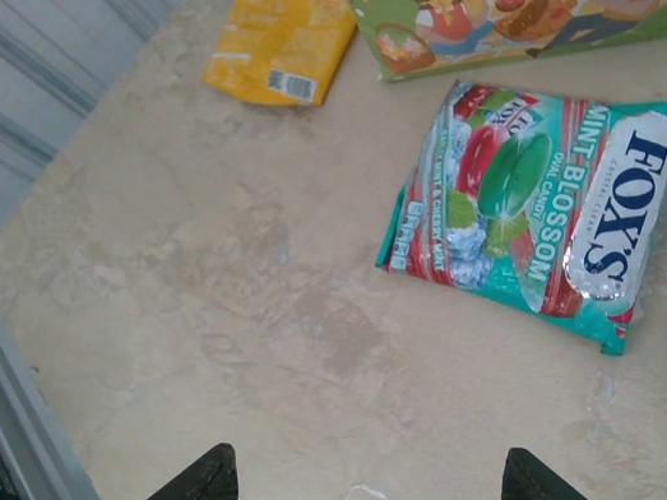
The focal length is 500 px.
<question>What does the green packet at pixel (527, 209) measure across, in centimeters? Just the number.</question>
<answer>13.5</answer>
<question>Is the small orange packet at pixel (277, 54) nearer the camera than the green packet at pixel (527, 209), or is it the reverse?</question>
<answer>green packet</answer>
<question>The green packet at pixel (527, 209) and the small orange packet at pixel (277, 54): distance, in centimeters? Just the number.</question>
<answer>26.5</answer>
